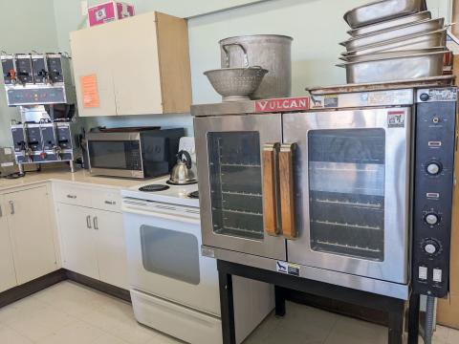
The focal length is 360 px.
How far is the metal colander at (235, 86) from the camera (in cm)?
157.3
